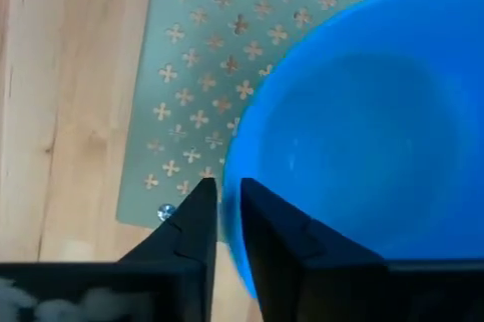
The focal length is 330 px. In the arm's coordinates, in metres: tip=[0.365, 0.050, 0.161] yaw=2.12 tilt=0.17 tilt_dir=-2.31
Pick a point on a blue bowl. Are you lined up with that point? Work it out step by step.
Blue bowl: pixel (382, 135)
Where the gripper would land: (231, 166)
Gap right in the image: about 0.061 m
Gap up in the image: about 0.015 m
Image right, in the arm's axes = (cos(yaw), sin(yaw)) = (cos(2.12), sin(2.12)) = (-0.522, 0.853)
Image up, in the arm's axes = (-sin(yaw), cos(yaw)) = (-0.853, -0.522)
Move = gap right * image right + gap up * image up = 0.061 * (-0.522, 0.853) + 0.015 * (-0.853, -0.522) = (-0.045, 0.044) m
Goal = tip + move = (0.365, 0.050) + (-0.045, 0.044) = (0.320, 0.094) m
Distance to move = sqrt((-0.045)^2 + 0.044^2) = 0.063 m
Lined up (within 0.02 m)? 0.063 >= 0.02, so no
